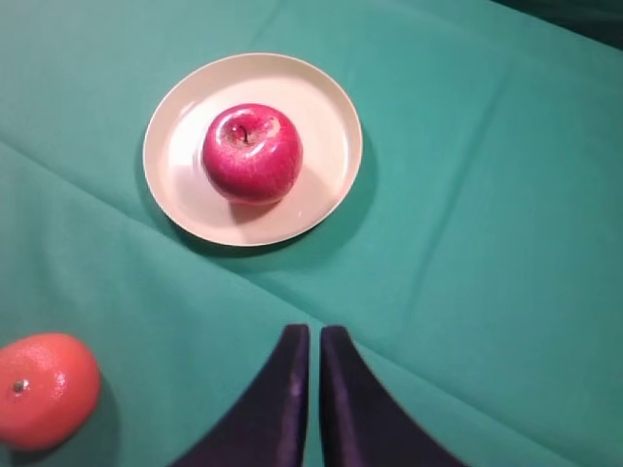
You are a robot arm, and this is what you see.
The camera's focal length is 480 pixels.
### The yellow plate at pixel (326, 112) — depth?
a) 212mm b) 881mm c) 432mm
c) 432mm

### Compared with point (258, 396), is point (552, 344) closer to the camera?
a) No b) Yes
a) No

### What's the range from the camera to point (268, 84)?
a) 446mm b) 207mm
a) 446mm

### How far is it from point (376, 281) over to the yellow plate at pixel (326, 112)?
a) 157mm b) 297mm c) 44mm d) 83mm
a) 157mm

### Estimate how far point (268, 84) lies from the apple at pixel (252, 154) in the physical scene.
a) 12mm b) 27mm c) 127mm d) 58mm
c) 127mm

